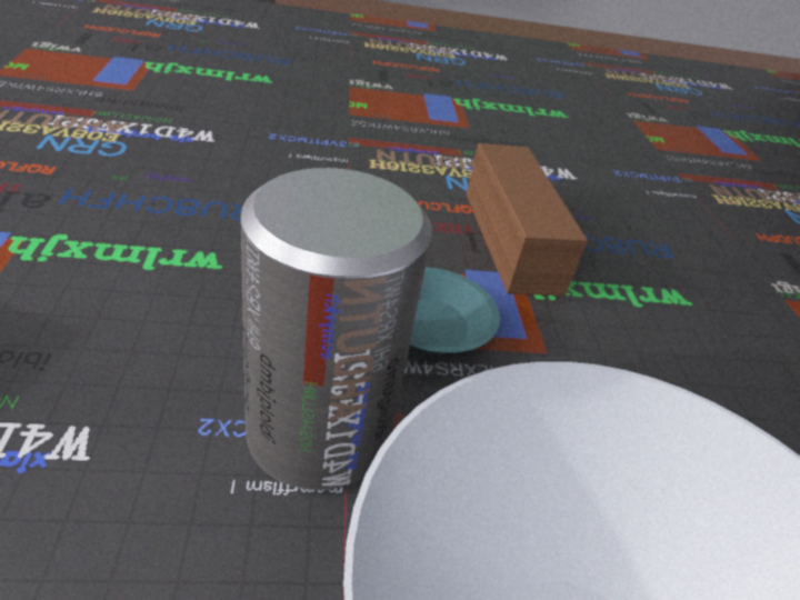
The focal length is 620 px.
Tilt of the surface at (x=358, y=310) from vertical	0°
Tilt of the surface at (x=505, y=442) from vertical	37°
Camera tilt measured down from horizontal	39°
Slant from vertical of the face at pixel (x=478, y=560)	44°
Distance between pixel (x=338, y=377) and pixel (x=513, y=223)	8.1 in
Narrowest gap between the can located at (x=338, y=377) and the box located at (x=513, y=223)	5.1 in
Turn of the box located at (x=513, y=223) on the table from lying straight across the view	82°
